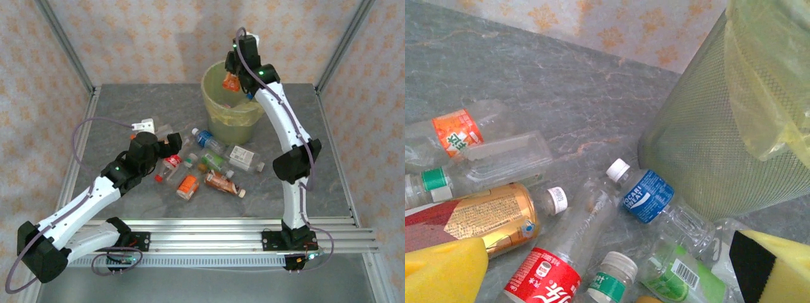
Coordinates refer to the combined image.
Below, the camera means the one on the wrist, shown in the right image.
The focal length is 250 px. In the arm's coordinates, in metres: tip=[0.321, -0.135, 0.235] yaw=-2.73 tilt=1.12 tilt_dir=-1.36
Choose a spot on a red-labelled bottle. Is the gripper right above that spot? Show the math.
Red-labelled bottle: pixel (545, 278)
Going straight down, the gripper lands at: (538, 293)
Gap right in the picture ≈ 0.005 m
Gap up in the picture ≈ 0.013 m
Picture right, in the arm's axes = (cos(yaw), sin(yaw)) = (cos(-2.73), sin(-2.73)) = (-0.916, -0.400)
Picture up, in the arm's axes = (-sin(yaw), cos(yaw)) = (0.400, -0.916)
Move = gap right × picture right + gap up × picture up = 0.005 × (-0.916, -0.400) + 0.013 × (0.400, -0.916) = (0.001, -0.014) m
New position = tip + move = (0.321, -0.135) + (0.001, -0.014) = (0.322, -0.149) m
Distance to move = √(0.001² + (-0.014)²) = 0.014 m
Lined up (within 0.02 m)? 0.014 < 0.02, so yes
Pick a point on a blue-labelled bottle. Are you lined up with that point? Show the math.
Blue-labelled bottle: pixel (647, 196)
Going straight down, the gripper lands at: (538, 293)
Gap right in the picture ≈ 0.119 m
Gap up in the picture ≈ 0.114 m
Picture right, in the arm's axes = (cos(yaw), sin(yaw)) = (cos(-2.73), sin(-2.73)) = (-0.916, -0.400)
Picture up, in the arm's axes = (-sin(yaw), cos(yaw)) = (0.400, -0.916)
Move = gap right × picture right + gap up × picture up = 0.119 × (-0.916, -0.400) + 0.114 × (0.400, -0.916) = (-0.063, -0.152) m
New position = tip + move = (0.321, -0.135) + (-0.063, -0.152) = (0.258, -0.287) m
Distance to move = √((-0.063)² + (-0.152)²) = 0.165 m
Lined up (within 0.02 m)? 0.165 ≥ 0.02, so no
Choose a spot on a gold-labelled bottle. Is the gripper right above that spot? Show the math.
Gold-labelled bottle: pixel (488, 215)
Going straight down, the gripper lands at: (538, 293)
Gap right in the picture ≈ -0.057 m
Gap up in the picture ≈ 0.062 m
Picture right, in the arm's axes = (cos(yaw), sin(yaw)) = (cos(-2.73), sin(-2.73)) = (-0.916, -0.400)
Picture up, in the arm's axes = (-sin(yaw), cos(yaw)) = (0.400, -0.916)
Move = gap right × picture right + gap up × picture up = -0.057 × (-0.916, -0.400) + 0.062 × (0.400, -0.916) = (0.077, -0.034) m
New position = tip + move = (0.321, -0.135) + (0.077, -0.034) = (0.398, -0.169) m
Distance to move = √(0.077² + (-0.034)²) = 0.084 m
Lined up (within 0.02 m)? 0.084 ≥ 0.02, so no
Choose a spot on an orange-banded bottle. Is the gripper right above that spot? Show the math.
Orange-banded bottle: pixel (459, 132)
Going straight down, the gripper lands at: (538, 293)
Gap right in the picture ≈ -0.113 m
Gap up in the picture ≈ 0.156 m
Picture right, in the arm's axes = (cos(yaw), sin(yaw)) = (cos(-2.73), sin(-2.73)) = (-0.916, -0.400)
Picture up, in the arm's axes = (-sin(yaw), cos(yaw)) = (0.400, -0.916)
Move = gap right × picture right + gap up × picture up = -0.113 × (-0.916, -0.400) + 0.156 × (0.400, -0.916) = (0.166, -0.098) m
New position = tip + move = (0.321, -0.135) + (0.166, -0.098) = (0.487, -0.233) m
Distance to move = √(0.166² + (-0.098)²) = 0.193 m
Lined up (within 0.02 m)? 0.193 ≥ 0.02, so no
